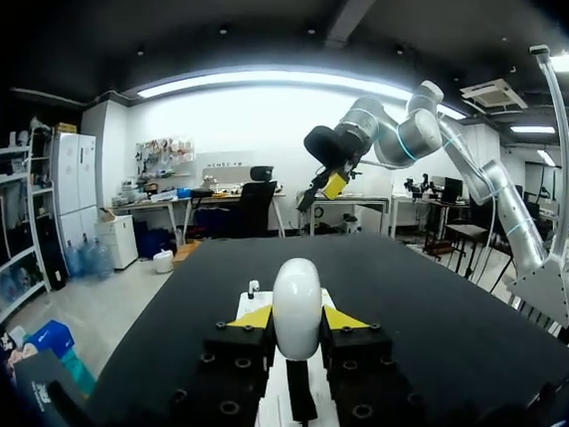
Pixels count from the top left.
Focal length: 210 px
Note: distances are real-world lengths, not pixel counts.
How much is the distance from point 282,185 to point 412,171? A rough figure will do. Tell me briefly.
The 3D distance between point 282,185 and point 412,171 comes to 2.3 meters.
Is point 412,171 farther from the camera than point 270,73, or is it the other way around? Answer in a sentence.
Of point 412,171 and point 270,73, the camera is farther from point 412,171.
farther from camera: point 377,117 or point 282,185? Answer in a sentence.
Of point 377,117 and point 282,185, the one farther from the camera is point 282,185.
